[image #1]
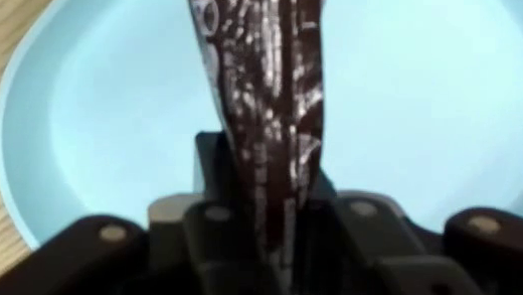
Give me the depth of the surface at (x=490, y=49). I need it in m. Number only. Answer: 0.271
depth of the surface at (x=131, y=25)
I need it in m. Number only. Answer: 0.251
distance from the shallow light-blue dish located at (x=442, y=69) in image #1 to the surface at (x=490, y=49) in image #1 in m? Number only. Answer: 0.016
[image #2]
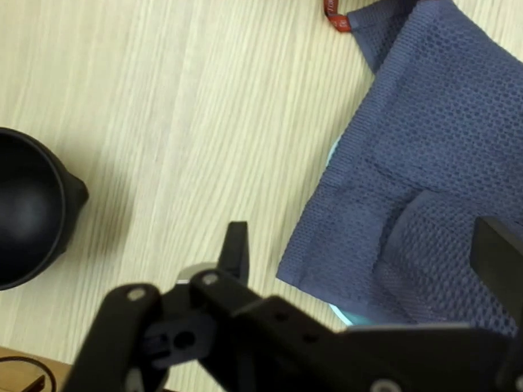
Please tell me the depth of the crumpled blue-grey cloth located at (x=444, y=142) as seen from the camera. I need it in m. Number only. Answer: 0.306
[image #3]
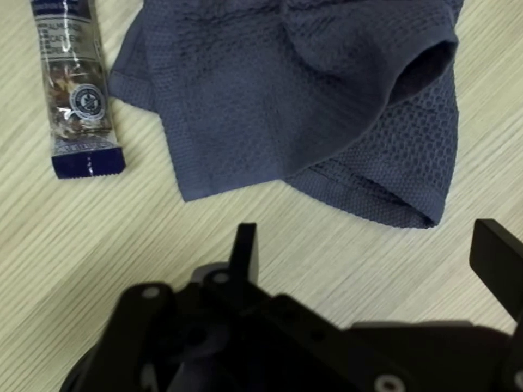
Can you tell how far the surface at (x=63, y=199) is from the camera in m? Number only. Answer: 0.267
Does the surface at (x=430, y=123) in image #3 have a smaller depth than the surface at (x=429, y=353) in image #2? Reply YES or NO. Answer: NO.
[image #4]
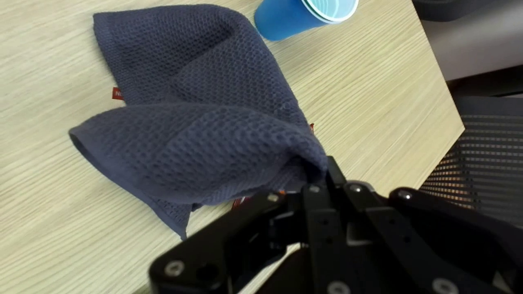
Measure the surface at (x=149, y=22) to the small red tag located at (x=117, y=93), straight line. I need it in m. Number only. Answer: 0.087
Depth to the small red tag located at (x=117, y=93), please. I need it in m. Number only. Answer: 0.335
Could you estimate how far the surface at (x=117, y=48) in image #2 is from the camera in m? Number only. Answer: 0.373
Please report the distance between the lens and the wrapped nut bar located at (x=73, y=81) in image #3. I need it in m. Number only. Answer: 0.230
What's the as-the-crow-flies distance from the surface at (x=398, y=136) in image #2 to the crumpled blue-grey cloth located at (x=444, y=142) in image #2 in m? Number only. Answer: 0.035
